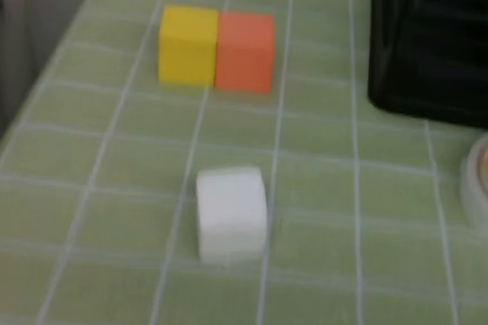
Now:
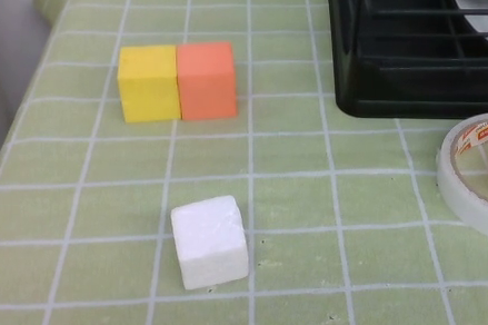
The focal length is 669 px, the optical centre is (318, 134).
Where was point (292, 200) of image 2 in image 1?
[314, 185]
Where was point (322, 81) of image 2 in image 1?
[356, 71]
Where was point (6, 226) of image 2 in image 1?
[30, 166]
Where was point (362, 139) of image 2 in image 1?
[390, 135]
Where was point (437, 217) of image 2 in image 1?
[454, 225]
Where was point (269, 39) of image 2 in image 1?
[309, 21]
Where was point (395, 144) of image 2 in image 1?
[421, 145]
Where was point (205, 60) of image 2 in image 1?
[246, 33]
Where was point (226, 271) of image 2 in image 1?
[242, 244]
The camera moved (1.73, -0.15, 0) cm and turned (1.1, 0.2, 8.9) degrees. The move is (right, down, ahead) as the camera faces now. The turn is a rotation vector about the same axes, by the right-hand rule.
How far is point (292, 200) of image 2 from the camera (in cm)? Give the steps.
Same point in image 1: (314, 185)
Lens distortion: small
Corrected for the turn = (314, 185) rotated by (-1.1, -0.2, -8.9) degrees = (321, 198)
Shift in x = 321 − 292 = 29 px
Pixels from centre = 321 − 318 = 3 px
Depth = (focal length × move right − pixels from centre × move ahead) ÷ shift = (669 × 1.73 − 3 × 0) ÷ 29 = (1157.37 − 0) ÷ 29 = 1157.37 ÷ 29 = 39.9 cm
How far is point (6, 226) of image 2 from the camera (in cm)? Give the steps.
Same point in image 1: (30, 166)
Lens distortion: small
Corrected for the turn = (30, 166) rotated by (-1.1, -0.2, -8.9) degrees = (36, 223)
Shift in x = 36 − 6 = 30 px
Pixels from centre = 36 − 318 = -282 px
Depth = (focal length × move right − pixels from centre × move ahead) ÷ shift = (669 × 1.73 − (-282) × 0) ÷ 30 = (1157.37 − 0) ÷ 30 = 1157.37 ÷ 30 = 38.6 cm
